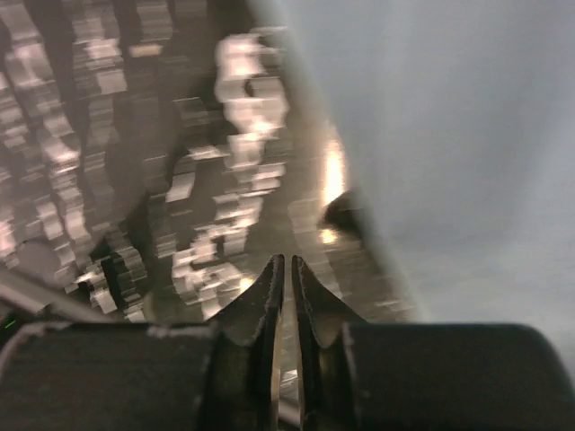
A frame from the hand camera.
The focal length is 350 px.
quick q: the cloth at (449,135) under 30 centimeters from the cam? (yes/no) yes
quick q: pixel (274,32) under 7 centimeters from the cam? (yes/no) no
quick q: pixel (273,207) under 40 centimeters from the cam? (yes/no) yes
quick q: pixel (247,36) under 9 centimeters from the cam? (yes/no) no
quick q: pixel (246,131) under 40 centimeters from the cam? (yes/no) yes
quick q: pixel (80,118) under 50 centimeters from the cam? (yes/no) yes
